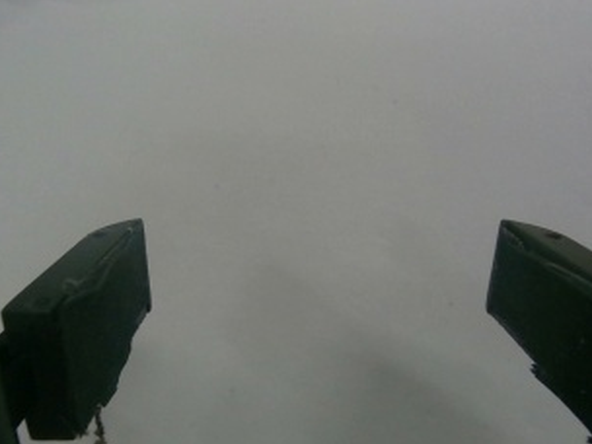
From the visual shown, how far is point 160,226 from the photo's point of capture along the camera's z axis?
0.149 metres

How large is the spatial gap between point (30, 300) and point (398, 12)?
0.234m

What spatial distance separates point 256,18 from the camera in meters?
0.219

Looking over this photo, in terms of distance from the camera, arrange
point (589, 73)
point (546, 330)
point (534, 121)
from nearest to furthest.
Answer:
point (546, 330), point (534, 121), point (589, 73)

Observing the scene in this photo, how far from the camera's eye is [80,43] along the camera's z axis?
0.648ft

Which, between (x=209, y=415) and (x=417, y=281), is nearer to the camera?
(x=209, y=415)

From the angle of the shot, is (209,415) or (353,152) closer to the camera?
(209,415)

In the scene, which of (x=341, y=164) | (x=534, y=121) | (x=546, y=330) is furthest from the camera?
(x=534, y=121)

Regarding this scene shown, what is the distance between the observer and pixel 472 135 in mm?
186

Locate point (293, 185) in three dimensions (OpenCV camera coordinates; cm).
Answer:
(-0.1, -1.4, 16.3)

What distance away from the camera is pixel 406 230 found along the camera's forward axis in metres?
0.157

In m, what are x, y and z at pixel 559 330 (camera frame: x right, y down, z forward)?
(0.046, 0.019, 0.075)

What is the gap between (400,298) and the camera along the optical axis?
143 mm

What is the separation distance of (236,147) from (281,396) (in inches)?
3.79

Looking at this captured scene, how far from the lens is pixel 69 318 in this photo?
6.4 cm

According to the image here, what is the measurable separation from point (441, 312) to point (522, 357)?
28mm

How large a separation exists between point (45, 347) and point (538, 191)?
177mm

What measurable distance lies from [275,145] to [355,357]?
88 millimetres

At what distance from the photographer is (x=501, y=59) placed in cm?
21.7

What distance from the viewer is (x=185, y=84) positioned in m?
0.188

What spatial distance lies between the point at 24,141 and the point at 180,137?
0.201 ft

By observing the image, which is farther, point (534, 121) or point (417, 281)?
point (534, 121)

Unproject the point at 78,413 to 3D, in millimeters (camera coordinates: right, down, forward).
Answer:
(-35, 31, 67)
